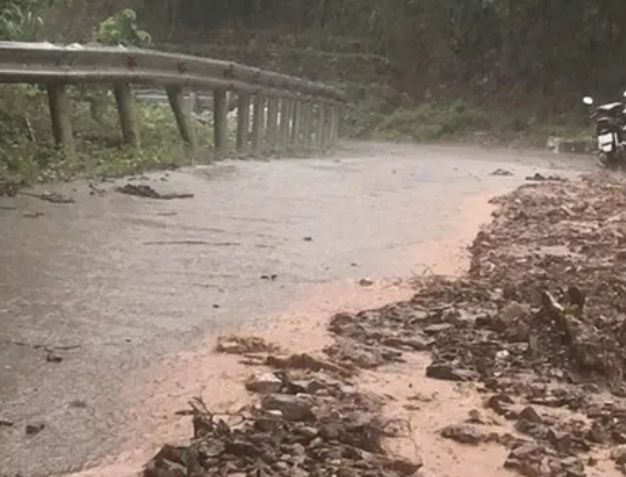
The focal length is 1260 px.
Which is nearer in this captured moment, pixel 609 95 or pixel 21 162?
pixel 21 162

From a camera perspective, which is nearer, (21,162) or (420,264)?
(420,264)

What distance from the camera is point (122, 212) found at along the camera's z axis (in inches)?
317

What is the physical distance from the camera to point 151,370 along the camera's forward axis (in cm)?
463

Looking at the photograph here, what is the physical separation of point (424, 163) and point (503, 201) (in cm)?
591

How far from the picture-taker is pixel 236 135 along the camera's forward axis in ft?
49.1

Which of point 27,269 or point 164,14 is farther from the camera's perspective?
point 164,14

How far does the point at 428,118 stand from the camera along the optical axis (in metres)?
30.0

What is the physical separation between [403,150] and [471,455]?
17842 mm

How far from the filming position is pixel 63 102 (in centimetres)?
1075

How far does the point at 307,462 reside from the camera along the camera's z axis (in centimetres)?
362

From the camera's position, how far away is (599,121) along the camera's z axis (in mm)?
19265

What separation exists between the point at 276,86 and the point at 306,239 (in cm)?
907

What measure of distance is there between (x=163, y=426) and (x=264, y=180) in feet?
23.2

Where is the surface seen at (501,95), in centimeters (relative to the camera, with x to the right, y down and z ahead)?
(475, -359, 3145)

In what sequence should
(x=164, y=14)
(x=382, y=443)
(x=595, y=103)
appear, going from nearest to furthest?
(x=382, y=443) → (x=595, y=103) → (x=164, y=14)

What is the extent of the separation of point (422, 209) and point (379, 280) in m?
3.46

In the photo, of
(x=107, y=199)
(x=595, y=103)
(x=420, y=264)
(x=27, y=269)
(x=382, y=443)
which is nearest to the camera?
(x=382, y=443)

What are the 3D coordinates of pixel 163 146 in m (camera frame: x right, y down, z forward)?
(-1.50, -0.93, 12.68)

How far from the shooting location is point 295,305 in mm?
5804

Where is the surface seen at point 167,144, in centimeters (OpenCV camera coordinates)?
(-148, -96, 1290)

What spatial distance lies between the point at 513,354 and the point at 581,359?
0.28m

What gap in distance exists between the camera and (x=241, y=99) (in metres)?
15.0
